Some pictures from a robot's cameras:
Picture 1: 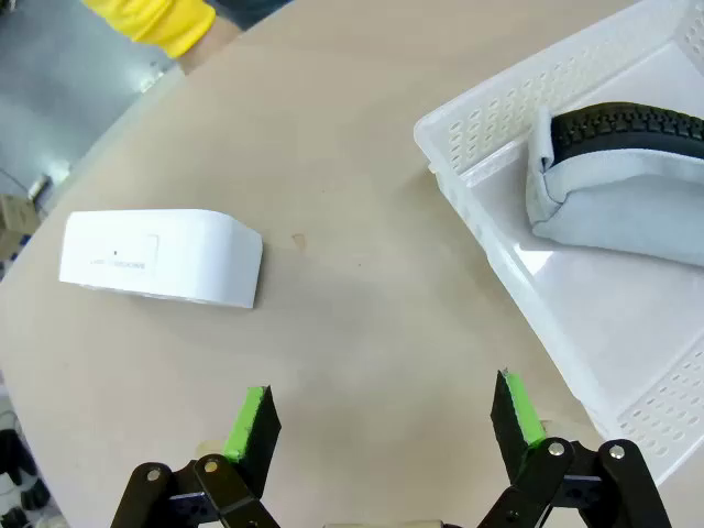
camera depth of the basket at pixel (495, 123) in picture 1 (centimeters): 21
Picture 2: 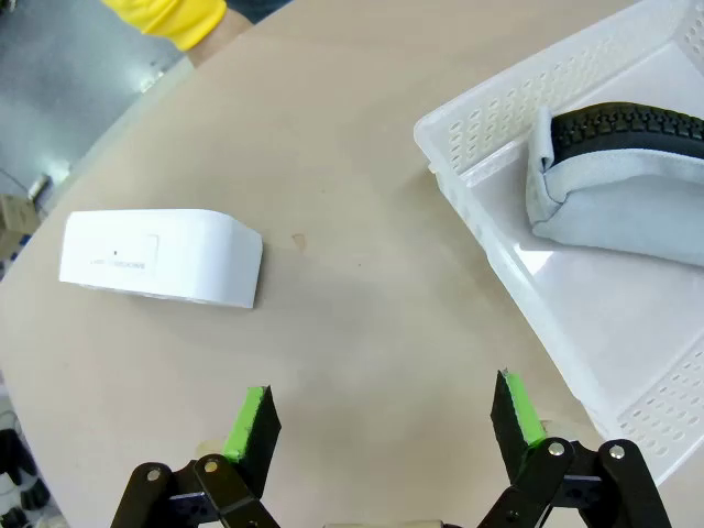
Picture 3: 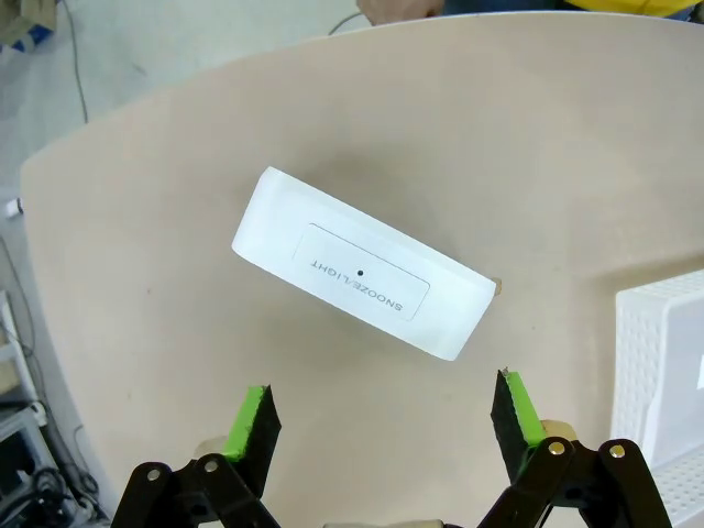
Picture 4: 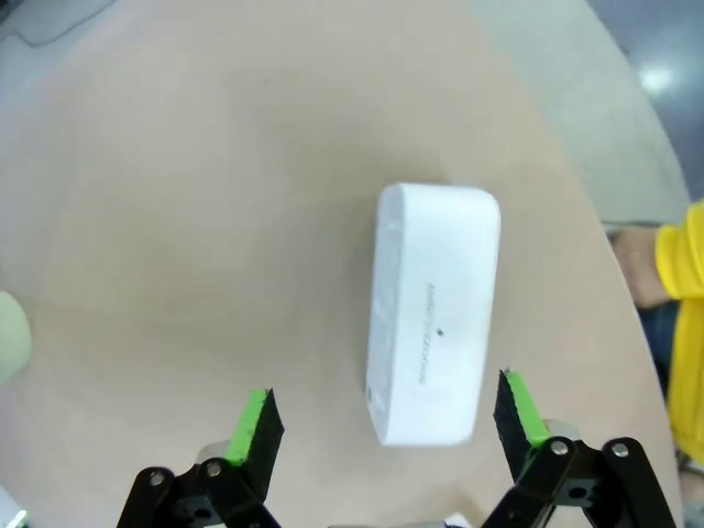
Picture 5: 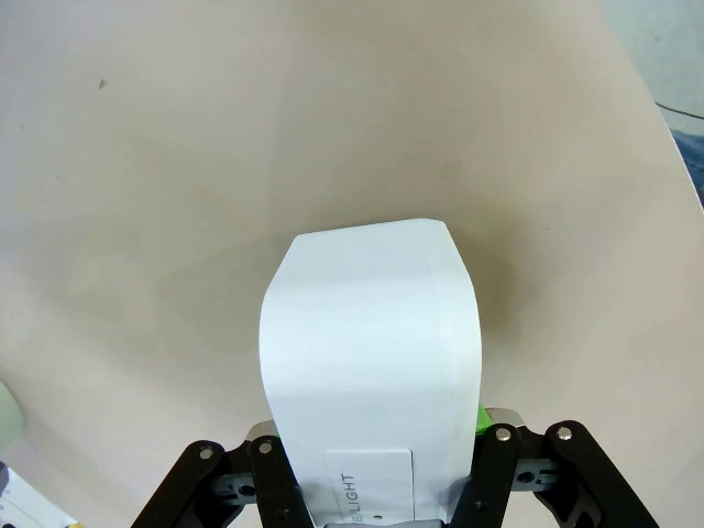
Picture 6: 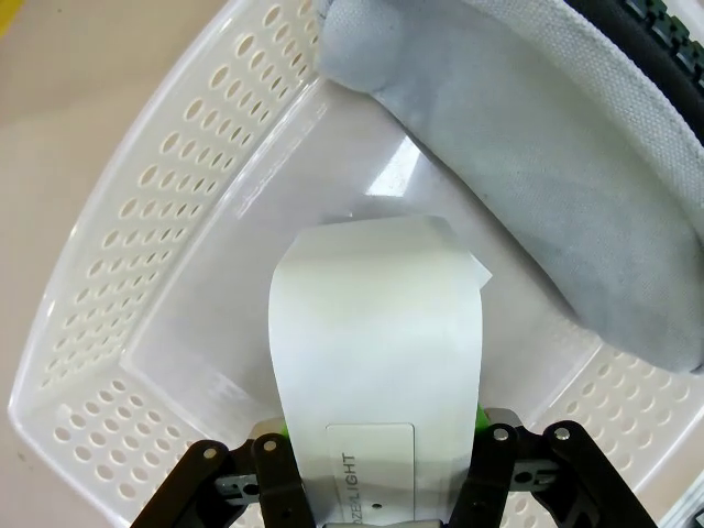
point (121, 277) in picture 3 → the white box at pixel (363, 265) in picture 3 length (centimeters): 21
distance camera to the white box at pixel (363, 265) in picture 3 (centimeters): 19
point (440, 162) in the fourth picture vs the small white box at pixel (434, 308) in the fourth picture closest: small white box at pixel (434, 308) in the fourth picture
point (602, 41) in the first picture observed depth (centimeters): 18
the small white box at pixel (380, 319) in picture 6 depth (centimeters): 8
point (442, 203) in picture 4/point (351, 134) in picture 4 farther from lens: point (351, 134) in picture 4
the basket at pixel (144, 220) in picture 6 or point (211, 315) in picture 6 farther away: point (211, 315) in picture 6
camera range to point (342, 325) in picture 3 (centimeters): 27
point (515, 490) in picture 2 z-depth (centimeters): 7
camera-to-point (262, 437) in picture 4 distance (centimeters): 11
